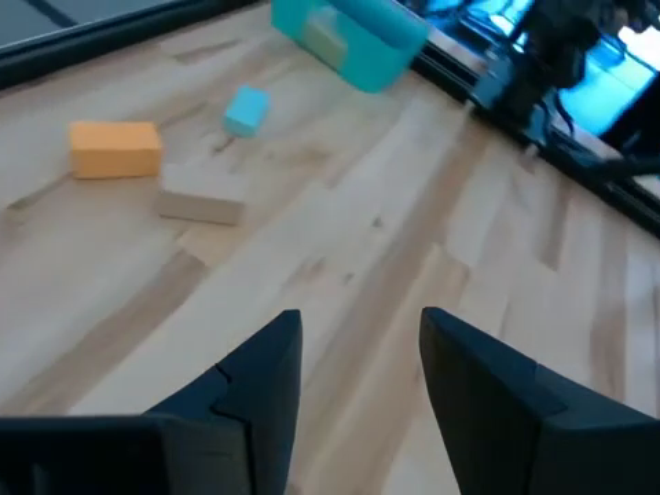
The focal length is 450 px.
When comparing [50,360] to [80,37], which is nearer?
[50,360]

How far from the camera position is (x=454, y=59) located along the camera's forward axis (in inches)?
27.01

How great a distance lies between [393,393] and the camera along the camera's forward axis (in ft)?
1.059

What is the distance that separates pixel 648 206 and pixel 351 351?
55.6cm

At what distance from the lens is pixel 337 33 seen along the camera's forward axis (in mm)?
537

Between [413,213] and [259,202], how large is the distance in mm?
163

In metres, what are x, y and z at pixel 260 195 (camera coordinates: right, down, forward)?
(-0.061, -0.045, 0.388)

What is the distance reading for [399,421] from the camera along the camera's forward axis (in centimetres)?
31.2

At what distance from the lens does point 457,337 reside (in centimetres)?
8.7

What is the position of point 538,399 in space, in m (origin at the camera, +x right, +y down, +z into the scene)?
(0.029, 0.022, 0.063)

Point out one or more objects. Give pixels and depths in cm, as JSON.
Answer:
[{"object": "orange block", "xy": [117, 149], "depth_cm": 32.1}]

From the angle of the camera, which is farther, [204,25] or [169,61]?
[204,25]

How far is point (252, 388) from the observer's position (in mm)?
66

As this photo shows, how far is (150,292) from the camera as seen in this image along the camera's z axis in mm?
296

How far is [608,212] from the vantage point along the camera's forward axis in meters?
0.625

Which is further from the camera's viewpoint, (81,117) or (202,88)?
(202,88)

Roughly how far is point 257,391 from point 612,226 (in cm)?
66.6

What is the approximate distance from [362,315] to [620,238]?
0.436m
